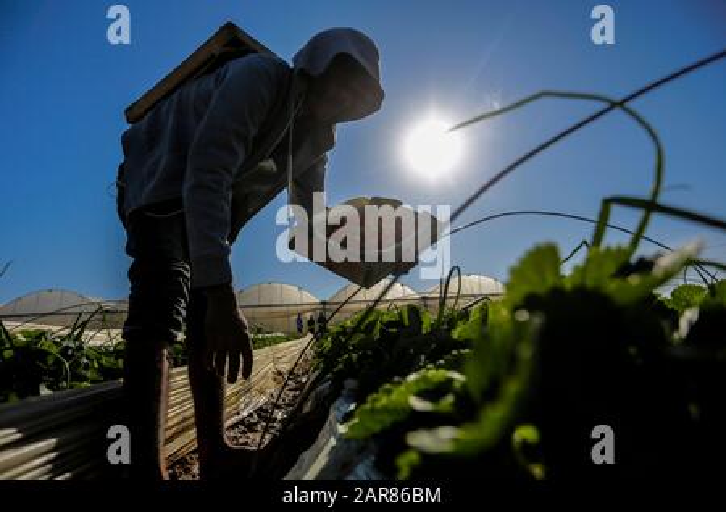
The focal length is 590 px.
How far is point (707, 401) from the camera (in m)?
0.504
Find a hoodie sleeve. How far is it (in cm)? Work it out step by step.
Pixel: (225, 160)
Edges: (192, 286), (252, 55)
Apparent size = √((252 - 192)² + (286 - 55)²) = 239 px
Real size ≈ 56.8 cm
Depth = focal length · real size / apparent size = 590 · 56.8 / 239 = 140.2 cm
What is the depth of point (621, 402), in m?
0.514
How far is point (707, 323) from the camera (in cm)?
57.5
